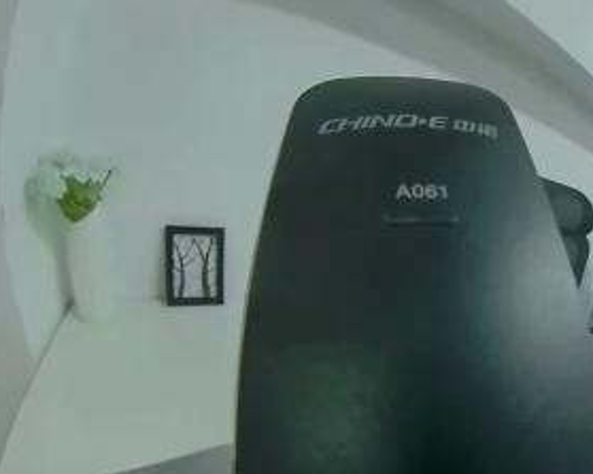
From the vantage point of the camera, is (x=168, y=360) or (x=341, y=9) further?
(x=341, y=9)

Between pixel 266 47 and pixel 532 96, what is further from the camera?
pixel 532 96

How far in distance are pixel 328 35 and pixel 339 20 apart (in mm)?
39

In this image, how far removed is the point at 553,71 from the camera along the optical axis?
67.9cm

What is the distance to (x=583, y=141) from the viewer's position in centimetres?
83.2

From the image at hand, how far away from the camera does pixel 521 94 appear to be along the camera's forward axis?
72.4 centimetres

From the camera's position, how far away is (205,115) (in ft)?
1.98

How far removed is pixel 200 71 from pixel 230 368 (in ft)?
1.63

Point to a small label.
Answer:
(421, 194)

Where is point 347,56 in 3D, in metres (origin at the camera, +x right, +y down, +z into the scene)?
(0.080, -0.367, 0.619)

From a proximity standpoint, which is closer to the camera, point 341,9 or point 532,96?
point 341,9

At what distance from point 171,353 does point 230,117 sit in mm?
411

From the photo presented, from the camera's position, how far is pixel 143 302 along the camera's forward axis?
65.0cm

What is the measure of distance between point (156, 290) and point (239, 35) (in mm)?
490

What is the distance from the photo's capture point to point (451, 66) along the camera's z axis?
66.6cm

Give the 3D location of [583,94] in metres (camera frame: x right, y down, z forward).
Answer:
(0.873, -0.517, 0.721)

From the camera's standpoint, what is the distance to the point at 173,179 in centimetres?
62.0

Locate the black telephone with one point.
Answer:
(421, 368)

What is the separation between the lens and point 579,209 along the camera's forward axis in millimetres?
735
